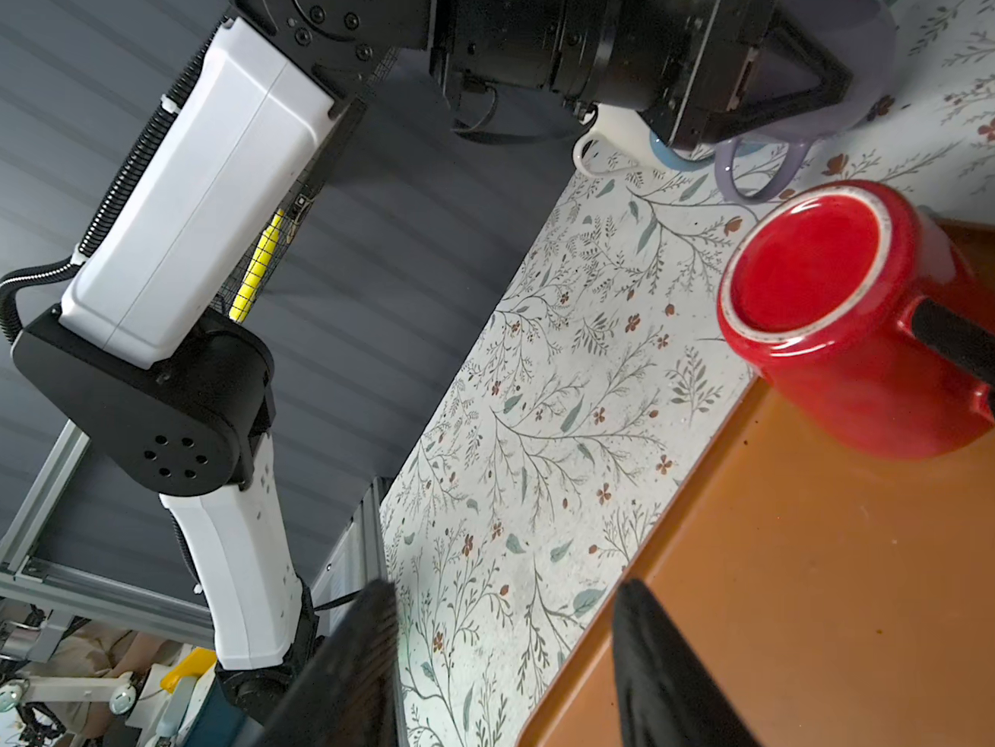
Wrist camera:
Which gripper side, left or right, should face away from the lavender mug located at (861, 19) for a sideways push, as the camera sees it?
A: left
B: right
A
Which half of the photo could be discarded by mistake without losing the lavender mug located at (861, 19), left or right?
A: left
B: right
A
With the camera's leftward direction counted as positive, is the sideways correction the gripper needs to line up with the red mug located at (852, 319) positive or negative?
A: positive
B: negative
B
